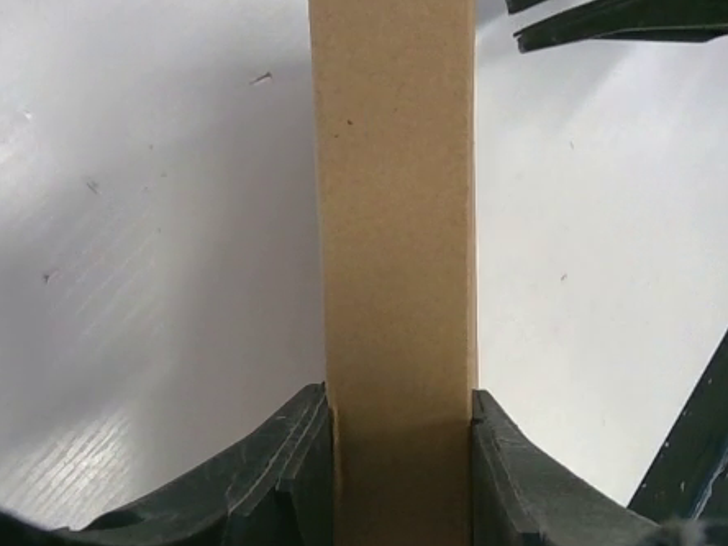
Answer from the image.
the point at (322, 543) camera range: 119 millimeters
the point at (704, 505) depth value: 399 millimeters
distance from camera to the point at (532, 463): 94 millimeters
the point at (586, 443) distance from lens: 328 millimeters
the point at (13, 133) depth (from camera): 184 millimeters
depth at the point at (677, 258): 364 millimeters
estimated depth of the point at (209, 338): 215 millimeters
